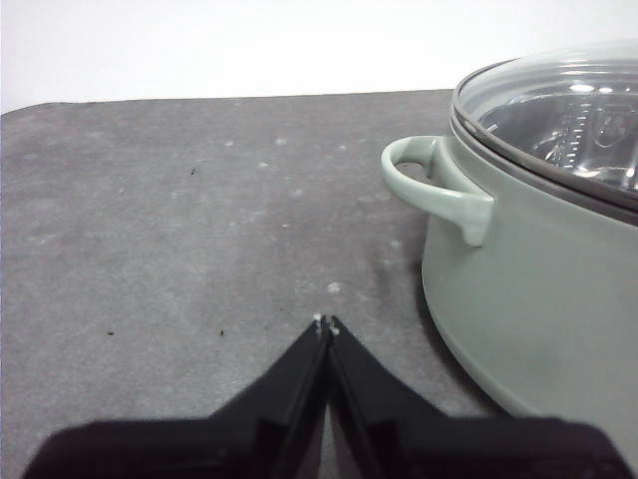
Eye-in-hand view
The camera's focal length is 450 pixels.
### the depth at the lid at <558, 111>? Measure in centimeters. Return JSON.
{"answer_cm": 29.6}

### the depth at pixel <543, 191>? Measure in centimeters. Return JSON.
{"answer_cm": 16.7}

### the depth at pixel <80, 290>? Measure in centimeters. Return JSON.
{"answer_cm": 33.5}

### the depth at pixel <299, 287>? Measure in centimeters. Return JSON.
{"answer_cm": 33.3}

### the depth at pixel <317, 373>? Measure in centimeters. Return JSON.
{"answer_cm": 10.6}

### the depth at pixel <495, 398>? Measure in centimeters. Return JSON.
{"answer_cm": 22.4}

